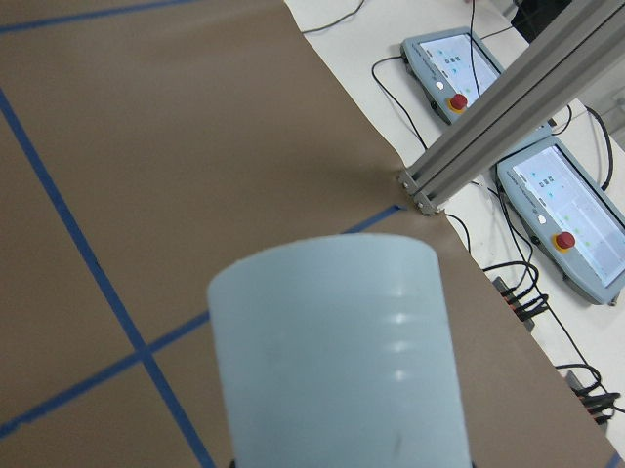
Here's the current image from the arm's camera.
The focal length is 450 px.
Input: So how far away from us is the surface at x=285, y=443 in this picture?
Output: 10.4 cm
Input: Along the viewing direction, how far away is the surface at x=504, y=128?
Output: 45.8 cm
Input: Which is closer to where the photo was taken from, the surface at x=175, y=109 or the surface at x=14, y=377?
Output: the surface at x=14, y=377
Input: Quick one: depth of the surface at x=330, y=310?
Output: 10.6 cm
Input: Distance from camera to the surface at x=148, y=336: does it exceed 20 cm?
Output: yes
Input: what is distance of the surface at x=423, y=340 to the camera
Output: 11.2 cm
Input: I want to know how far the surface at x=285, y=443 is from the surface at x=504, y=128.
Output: 43.5 cm
